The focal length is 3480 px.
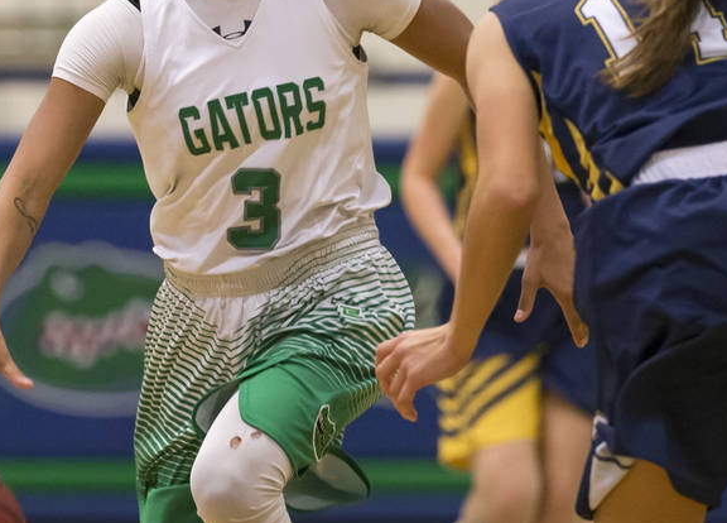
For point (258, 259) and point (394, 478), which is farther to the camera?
point (394, 478)

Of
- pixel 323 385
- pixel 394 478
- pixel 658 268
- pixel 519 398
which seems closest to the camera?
pixel 658 268

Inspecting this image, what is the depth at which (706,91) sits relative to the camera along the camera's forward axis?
18.5 ft

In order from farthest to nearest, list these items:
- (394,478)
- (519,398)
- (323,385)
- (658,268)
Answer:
(394,478) → (519,398) → (323,385) → (658,268)

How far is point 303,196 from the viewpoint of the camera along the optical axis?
23.4 feet

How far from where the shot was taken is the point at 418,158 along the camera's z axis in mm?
9904

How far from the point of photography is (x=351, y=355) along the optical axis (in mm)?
7022

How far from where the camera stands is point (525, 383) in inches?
385

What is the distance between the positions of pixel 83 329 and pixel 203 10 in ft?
31.9

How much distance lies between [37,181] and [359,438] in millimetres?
10154

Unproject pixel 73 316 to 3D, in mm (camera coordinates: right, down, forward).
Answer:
(-1398, 265, 16781)

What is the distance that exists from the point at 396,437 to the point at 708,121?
11.3 metres

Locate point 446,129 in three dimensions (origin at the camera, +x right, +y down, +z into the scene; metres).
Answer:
(0.23, -0.37, 9.86)

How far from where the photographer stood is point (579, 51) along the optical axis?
18.8 feet

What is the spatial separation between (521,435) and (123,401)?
728cm

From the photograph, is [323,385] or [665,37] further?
[323,385]

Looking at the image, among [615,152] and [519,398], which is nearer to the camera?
[615,152]

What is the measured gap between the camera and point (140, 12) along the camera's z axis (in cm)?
704

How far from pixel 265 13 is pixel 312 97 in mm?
205

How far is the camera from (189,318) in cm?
726

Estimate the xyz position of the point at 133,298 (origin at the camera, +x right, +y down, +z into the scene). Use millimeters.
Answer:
(-1113, 180, 16796)

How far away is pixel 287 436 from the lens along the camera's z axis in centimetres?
668

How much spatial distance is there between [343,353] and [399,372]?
943 millimetres
